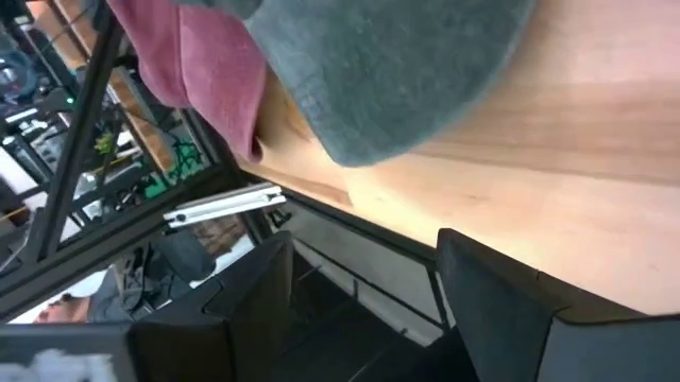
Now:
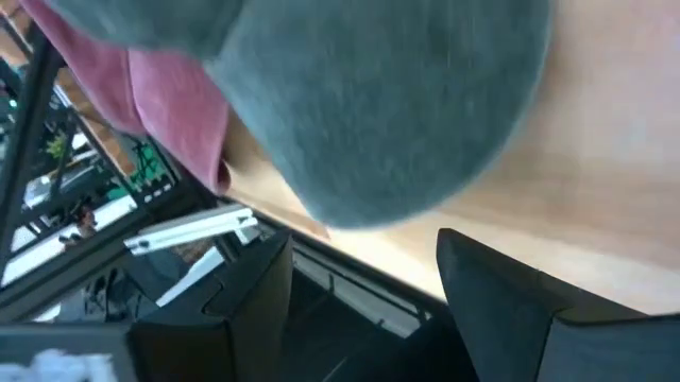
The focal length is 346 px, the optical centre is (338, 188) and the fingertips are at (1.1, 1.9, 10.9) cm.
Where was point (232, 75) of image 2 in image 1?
[270, 21]
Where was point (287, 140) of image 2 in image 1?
[315, 78]
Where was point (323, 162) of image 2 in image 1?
[345, 95]
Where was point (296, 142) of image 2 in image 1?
[323, 78]
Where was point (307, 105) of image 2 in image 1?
[333, 40]
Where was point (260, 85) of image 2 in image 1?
[295, 28]
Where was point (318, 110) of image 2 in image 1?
[341, 43]
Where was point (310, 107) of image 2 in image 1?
[336, 41]
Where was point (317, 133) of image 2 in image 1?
[340, 65]
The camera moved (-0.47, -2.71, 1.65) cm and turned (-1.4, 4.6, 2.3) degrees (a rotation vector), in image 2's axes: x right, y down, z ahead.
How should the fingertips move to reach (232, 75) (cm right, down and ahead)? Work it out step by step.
Same point in image 1: (270, 21)
Lens distortion: small
With the camera's turn undone = (270, 21) rotated by (1.4, -4.6, -2.3) degrees = (232, 10)
Shift in y = 10 - 75 = -65 px
Pixels from centre = 10 - 188 = -178 px
Depth = (focal length · move down - pixels from centre · move ahead) / shift = (346 · (-2.71) - (-178) · 1.65) / (-65) = (-937.66 - (-293.7)) / (-65) = -643.96 / (-65) = 9.9 cm
Right of the camera = (x - centre x) · depth / focal length = (232 - 338) · 9.9 / 346 = -3.0 cm
Down from the camera = (y - centre y) · depth / focal length = (75 - 188) · 9.9 / 346 = -3.2 cm
Offset = (right, down, depth) - fingertips = (-3.0, -3.2, 9.9) - (1.1, 1.9, 10.9) = (-4.1, -5.1, -1.0) cm
Between the fingers? no
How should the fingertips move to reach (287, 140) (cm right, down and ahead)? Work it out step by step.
Same point in image 1: (315, 78)
Lens distortion: small
With the camera's turn undone = (315, 78) rotated by (1.4, -4.6, -2.3) degrees = (282, 69)
Shift in y = 69 - 140 = -71 px
Pixels from centre = 69 - 188 = -119 px
Depth = (focal length · move down - pixels from centre · move ahead) / shift = (346 · (-2.71) - (-119) · 1.65) / (-71) = (-937.66 - (-196.35)) / (-71) = -741.31 / (-71) = 10.4 cm
Right of the camera = (x - centre x) · depth / focal length = (287 - 338) · 10.4 / 346 = -1.5 cm
Down from the camera = (y - centre y) · depth / focal length = (140 - 188) · 10.4 / 346 = -1.4 cm
Offset = (right, down, depth) - fingertips = (-1.5, -1.4, 10.4) - (1.1, 1.9, 10.9) = (-2.6, -3.3, -0.5) cm
Between the fingers? no
